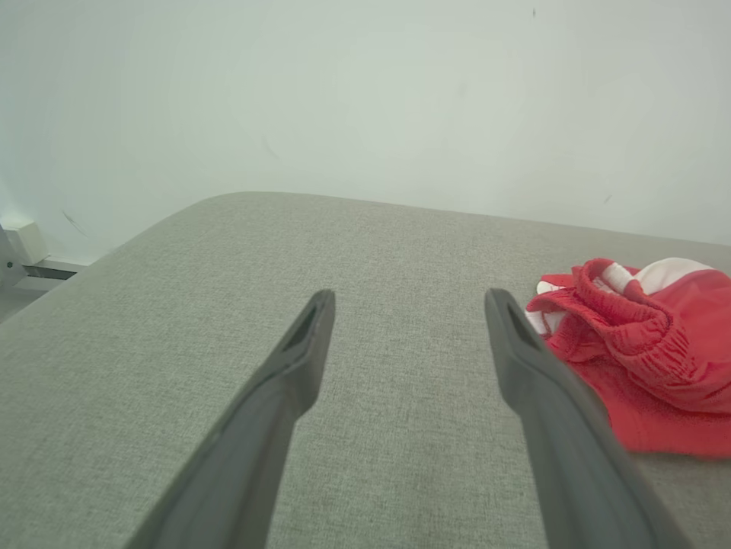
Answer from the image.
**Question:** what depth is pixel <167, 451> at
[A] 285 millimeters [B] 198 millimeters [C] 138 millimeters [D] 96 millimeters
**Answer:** [B]

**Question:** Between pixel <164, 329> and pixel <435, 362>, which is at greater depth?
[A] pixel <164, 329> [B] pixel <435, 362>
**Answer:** [A]

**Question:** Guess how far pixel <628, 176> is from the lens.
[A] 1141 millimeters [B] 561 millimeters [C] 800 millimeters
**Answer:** [B]

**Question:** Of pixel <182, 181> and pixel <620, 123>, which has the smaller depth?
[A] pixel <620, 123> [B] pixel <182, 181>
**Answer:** [A]

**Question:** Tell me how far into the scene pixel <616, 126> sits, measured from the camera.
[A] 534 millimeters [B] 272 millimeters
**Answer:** [A]

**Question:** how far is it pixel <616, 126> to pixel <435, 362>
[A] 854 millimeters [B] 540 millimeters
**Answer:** [B]

